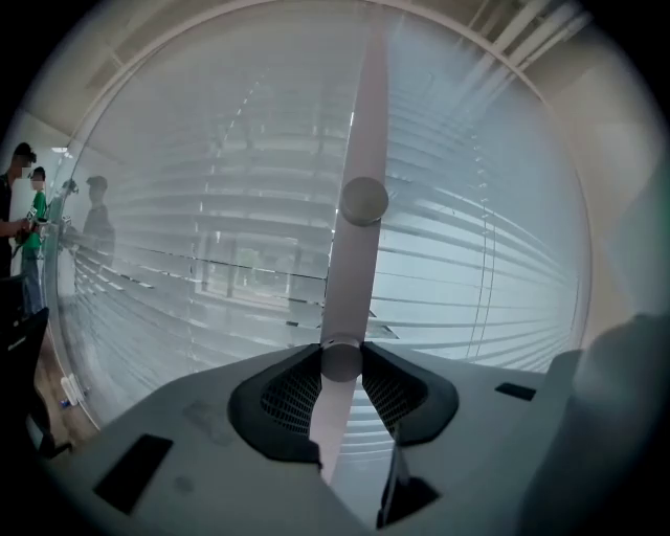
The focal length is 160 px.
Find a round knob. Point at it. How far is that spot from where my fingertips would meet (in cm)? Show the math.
Where the fingertips would meet: at (348, 339), depth ≈ 11.0 cm
Round knob: at (363, 200), depth ≈ 9.4 cm
Forward = object depth − fingertip depth = 9.4 − 11.0 = -1.6 cm
Right of the fingertips ≈ 0.9 cm
Down from the fingertips ≈ -9.5 cm
Distance = √(forward² + right² + down²) = √((-1.6)² + 0.9² + (-9.5)²) = 9.7 cm
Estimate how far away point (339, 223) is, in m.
0.11
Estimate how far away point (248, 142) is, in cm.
13.9
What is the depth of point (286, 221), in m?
0.15
